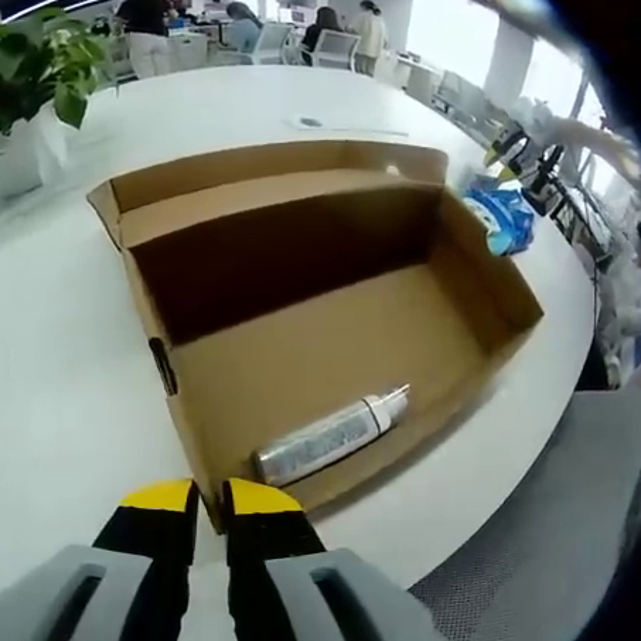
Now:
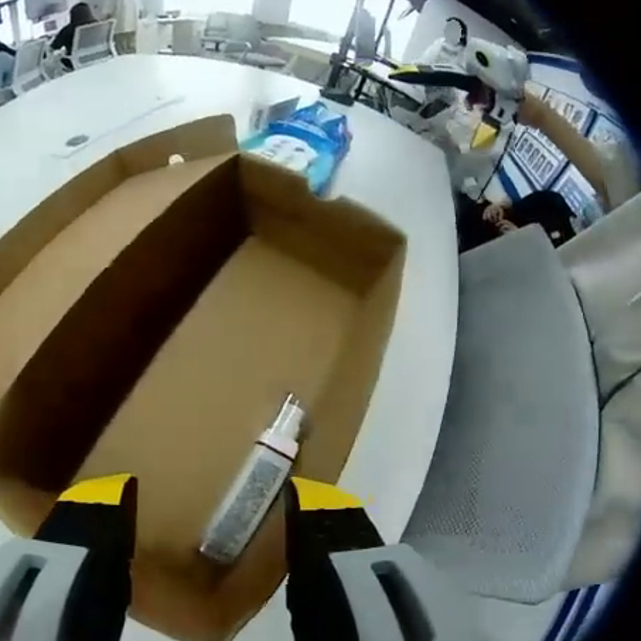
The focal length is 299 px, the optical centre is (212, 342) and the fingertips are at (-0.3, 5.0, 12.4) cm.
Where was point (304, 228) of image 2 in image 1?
[473, 270]
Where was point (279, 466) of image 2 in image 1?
[368, 430]
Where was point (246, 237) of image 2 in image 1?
[419, 262]
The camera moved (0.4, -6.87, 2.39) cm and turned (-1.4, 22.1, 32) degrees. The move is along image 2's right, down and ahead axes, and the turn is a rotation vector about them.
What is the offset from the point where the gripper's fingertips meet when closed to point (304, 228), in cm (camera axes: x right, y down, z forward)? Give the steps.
Same point in image 1: (473, 270)
Lens distortion: too large to triangulate
Depth by eye ≈ 23.9 cm
Right of the camera ≈ 8.1 cm
Down from the camera ≈ -10.0 cm
From the fingertips = (right, down, depth) - fingertips = (8.1, -10.0, 23.9) - (-0.3, 5.0, 12.4) = (8.4, -15.0, 11.5) cm
Would the fingertips close on that exact spot? no
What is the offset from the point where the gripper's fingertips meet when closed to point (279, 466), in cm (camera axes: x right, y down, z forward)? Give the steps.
Same point in image 1: (368, 430)
Lens distortion: too large to triangulate
Depth by eye ≈ 17.2 cm
Right of the camera ≈ 4.2 cm
Down from the camera ≈ 7.7 cm
From the fingertips = (right, down, depth) - fingertips = (4.2, 7.7, 17.2) - (-0.3, 5.0, 12.4) = (4.5, 2.7, 4.8) cm
Would the fingertips close on that exact spot? no
